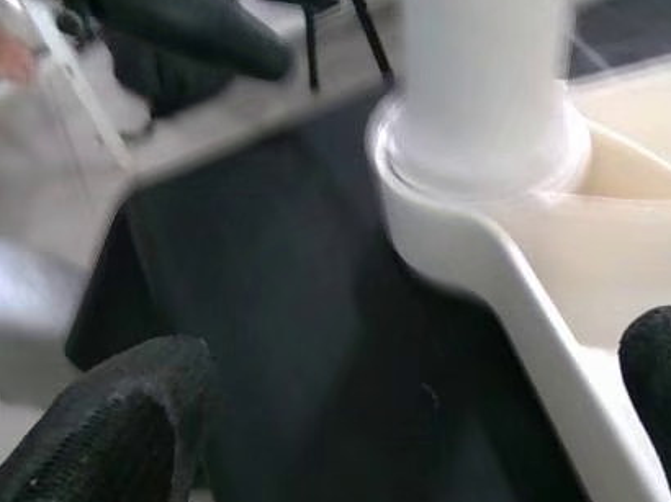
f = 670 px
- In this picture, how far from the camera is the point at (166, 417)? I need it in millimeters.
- 83 mm.
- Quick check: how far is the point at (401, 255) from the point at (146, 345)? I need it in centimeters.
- 17.3 cm.
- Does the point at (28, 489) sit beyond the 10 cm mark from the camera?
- No.
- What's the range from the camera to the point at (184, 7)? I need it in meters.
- 0.213 m.
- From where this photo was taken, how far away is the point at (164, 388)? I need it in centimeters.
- 8.4 cm.
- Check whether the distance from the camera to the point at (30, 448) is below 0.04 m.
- No.
